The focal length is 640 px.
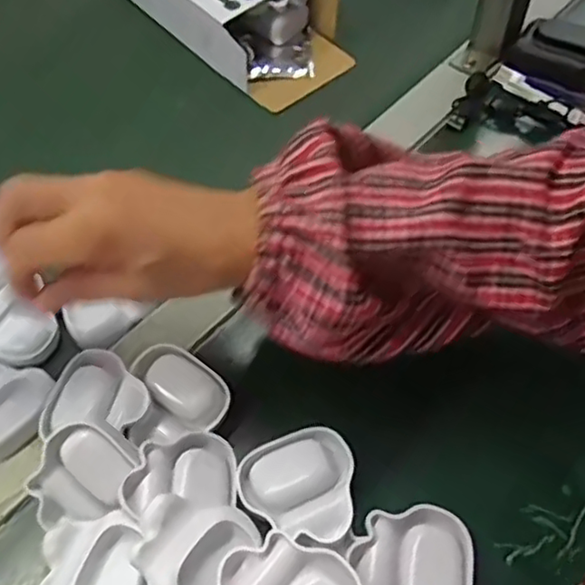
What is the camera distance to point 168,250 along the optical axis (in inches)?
11.34

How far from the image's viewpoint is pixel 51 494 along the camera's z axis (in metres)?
0.343

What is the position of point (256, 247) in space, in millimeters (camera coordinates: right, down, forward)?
(-17, -21, 297)

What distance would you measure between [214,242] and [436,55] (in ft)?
1.475

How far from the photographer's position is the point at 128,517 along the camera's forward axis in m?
0.324

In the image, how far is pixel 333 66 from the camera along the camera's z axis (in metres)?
0.542

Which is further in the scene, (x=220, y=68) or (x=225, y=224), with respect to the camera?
(x=220, y=68)

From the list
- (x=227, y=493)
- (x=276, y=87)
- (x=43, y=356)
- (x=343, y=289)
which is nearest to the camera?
(x=343, y=289)

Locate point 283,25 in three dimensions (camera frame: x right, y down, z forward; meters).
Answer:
(-0.008, -0.230, 0.550)

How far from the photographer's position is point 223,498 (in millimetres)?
337

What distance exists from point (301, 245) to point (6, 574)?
0.241m

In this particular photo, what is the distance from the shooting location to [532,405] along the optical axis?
424 mm

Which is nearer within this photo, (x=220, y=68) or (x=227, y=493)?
(x=227, y=493)

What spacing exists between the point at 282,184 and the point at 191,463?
16.1cm

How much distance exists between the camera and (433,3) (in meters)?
0.623

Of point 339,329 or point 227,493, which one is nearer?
point 339,329

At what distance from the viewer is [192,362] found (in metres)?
0.382

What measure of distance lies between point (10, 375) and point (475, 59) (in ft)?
1.419

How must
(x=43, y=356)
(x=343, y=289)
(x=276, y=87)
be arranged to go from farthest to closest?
(x=276, y=87), (x=43, y=356), (x=343, y=289)

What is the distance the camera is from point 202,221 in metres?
0.298

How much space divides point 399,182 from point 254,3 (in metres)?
0.287

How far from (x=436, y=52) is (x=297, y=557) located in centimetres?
51.8

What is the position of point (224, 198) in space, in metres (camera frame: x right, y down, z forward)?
(-0.034, -0.046, 0.312)
